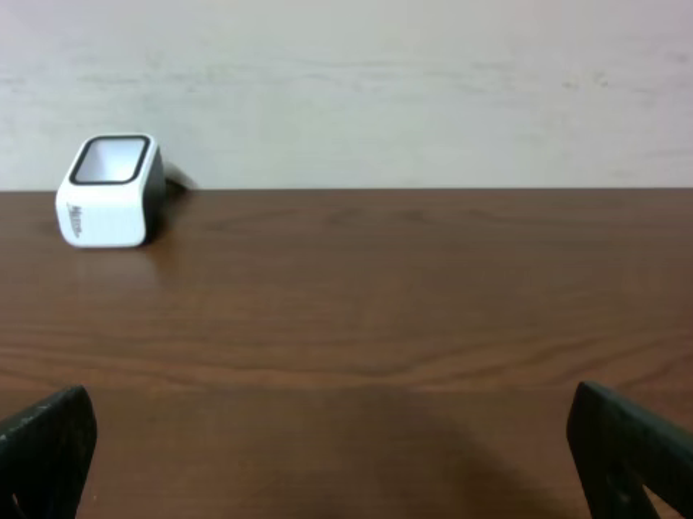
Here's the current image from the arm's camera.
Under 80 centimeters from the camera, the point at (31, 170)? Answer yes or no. yes
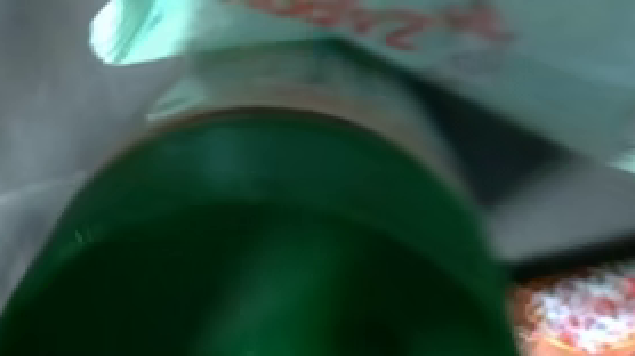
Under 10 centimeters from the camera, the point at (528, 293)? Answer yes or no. no
